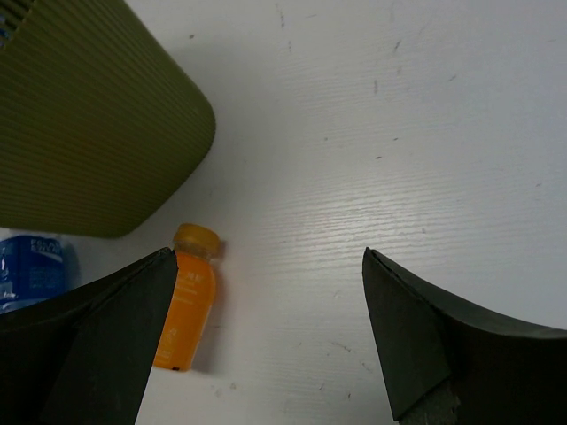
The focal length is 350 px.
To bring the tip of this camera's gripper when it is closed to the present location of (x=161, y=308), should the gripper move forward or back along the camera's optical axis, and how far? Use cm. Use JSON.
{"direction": "back", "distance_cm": 1.8}

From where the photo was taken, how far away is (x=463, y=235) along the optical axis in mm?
266

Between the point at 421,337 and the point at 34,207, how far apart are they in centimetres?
29.1

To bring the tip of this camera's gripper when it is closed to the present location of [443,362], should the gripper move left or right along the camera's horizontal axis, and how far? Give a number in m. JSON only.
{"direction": "right", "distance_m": 0.041}

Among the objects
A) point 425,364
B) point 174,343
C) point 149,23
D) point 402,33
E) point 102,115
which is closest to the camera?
point 425,364

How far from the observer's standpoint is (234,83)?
1.208ft

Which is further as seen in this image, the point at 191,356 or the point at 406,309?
the point at 191,356

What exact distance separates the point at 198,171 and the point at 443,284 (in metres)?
0.251

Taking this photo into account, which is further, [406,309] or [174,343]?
[174,343]

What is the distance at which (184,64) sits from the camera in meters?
0.397

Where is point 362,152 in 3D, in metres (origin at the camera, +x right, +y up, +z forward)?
(0.070, 0.058, 0.307)

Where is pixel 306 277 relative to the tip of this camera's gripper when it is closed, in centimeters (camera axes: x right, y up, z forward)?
(2.5, -3.5, 14.9)

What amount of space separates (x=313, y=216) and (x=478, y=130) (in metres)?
0.152

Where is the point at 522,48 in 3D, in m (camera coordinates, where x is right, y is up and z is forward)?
(0.196, 0.140, 0.282)

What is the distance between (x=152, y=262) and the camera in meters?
0.122

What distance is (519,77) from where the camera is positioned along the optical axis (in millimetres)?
278

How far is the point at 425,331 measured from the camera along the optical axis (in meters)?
0.085

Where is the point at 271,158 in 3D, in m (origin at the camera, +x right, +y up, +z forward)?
(-0.012, 0.057, 0.335)

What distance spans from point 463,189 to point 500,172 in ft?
0.099

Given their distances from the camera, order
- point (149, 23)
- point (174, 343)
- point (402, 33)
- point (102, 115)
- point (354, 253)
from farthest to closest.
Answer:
1. point (149, 23)
2. point (402, 33)
3. point (354, 253)
4. point (174, 343)
5. point (102, 115)

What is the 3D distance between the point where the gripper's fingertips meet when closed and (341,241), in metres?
0.156

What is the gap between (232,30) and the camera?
1.262 feet

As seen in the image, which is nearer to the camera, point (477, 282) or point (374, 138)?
point (477, 282)

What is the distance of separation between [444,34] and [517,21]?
5.6 cm

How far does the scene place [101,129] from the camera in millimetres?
250

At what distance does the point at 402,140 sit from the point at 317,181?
81 mm

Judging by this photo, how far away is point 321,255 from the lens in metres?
0.299
